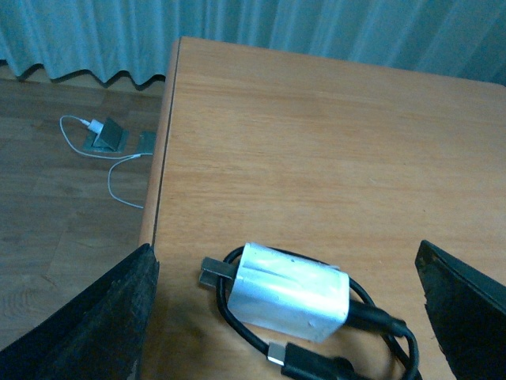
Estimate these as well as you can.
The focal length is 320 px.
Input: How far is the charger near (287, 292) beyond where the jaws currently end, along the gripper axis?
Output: 14 mm in the pointing direction.
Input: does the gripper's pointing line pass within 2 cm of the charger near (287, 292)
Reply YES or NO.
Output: NO.
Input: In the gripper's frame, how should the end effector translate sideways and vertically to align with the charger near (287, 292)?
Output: The gripper should go 5 mm right and 30 mm down.
